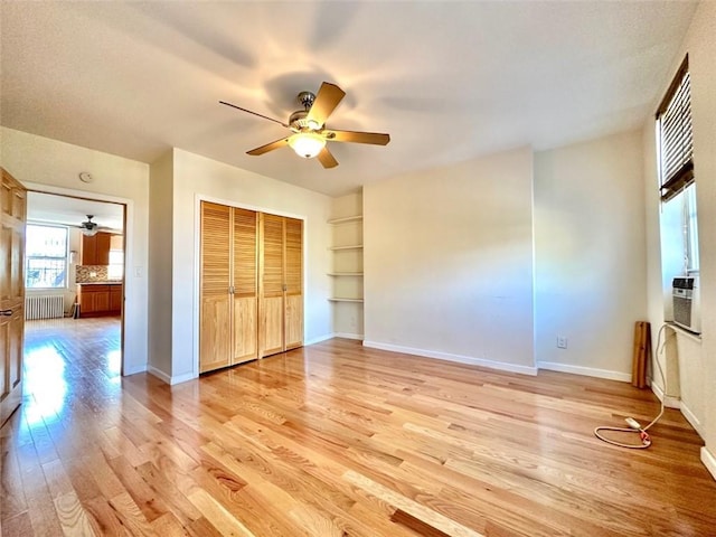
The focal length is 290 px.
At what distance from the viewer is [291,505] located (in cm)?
145

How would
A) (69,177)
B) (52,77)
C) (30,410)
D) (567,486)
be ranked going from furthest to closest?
(69,177), (30,410), (52,77), (567,486)

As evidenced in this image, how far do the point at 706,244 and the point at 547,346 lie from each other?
210 centimetres

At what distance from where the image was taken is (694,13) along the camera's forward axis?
1625 millimetres

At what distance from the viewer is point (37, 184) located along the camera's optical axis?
2879mm

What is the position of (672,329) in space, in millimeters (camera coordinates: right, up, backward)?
(2654, -514, -2414)

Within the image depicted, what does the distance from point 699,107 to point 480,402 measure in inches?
98.9

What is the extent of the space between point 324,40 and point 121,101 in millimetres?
1803

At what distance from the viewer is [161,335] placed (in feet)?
11.0

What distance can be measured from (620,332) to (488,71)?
3.00m

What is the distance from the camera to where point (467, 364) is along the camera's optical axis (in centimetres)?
366

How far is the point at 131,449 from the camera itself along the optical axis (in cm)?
192

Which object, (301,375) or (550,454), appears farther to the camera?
(301,375)

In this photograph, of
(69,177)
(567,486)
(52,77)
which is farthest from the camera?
(69,177)

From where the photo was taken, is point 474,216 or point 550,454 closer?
point 550,454

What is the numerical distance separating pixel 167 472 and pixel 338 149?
317cm

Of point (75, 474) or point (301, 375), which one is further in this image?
point (301, 375)

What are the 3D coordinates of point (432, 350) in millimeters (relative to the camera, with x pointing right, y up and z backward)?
(1035, -1144, -3986)

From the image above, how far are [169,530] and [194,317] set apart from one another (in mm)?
2366

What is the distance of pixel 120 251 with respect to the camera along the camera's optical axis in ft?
28.3

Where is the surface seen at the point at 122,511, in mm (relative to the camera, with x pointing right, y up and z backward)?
(-1156, -1195, -1406)

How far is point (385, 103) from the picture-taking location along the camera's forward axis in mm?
2400

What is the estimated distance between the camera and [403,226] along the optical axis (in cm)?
426
